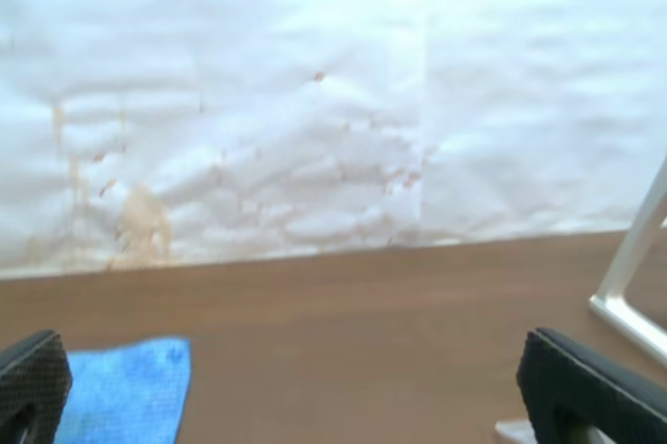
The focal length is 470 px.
Operator: Determine how far the end effector tips are from the cloth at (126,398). A rough figure will do. Reply in plain English.
Robot: The cloth is 38 centimetres away.
